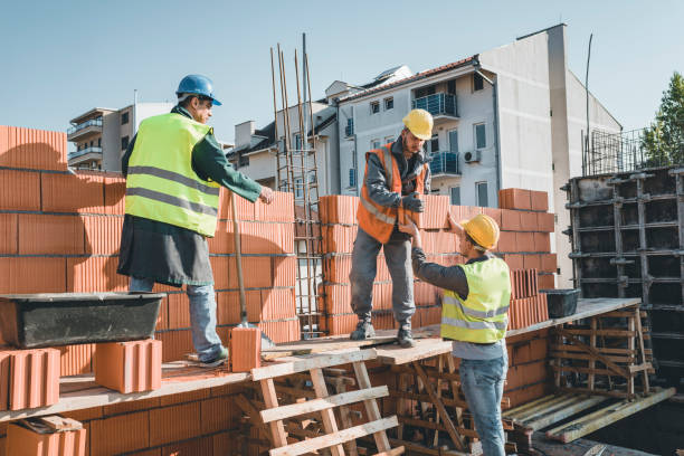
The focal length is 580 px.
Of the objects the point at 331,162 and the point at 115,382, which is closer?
the point at 115,382

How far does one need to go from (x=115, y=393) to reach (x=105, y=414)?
1.07m

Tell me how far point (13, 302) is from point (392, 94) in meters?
26.6

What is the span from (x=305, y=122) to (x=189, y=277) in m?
26.8

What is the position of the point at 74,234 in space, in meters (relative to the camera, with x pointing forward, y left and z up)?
(3.92, 1.82, -0.04)

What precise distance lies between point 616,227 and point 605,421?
3.13 meters

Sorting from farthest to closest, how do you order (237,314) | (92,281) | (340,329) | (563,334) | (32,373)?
(563,334) > (340,329) > (237,314) > (92,281) > (32,373)

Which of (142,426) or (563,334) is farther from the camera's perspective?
(563,334)

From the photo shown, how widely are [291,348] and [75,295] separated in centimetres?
185

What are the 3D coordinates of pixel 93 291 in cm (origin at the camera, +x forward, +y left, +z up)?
(399, 172, -44)

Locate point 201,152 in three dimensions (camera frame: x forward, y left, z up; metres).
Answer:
(3.61, 0.88, 0.47)

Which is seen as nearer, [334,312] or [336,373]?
[336,373]

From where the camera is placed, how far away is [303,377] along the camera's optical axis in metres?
4.59

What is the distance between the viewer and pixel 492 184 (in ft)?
80.5

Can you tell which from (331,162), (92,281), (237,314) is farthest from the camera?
(331,162)

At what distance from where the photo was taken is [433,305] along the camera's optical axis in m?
6.69

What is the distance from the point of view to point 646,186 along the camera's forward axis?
8742 millimetres

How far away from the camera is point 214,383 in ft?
11.2

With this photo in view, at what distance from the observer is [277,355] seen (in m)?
4.09

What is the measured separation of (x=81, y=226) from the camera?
3953 millimetres

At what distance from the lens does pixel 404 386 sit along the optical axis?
5961 millimetres

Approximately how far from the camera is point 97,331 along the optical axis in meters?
3.02

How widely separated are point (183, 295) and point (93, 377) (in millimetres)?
1040
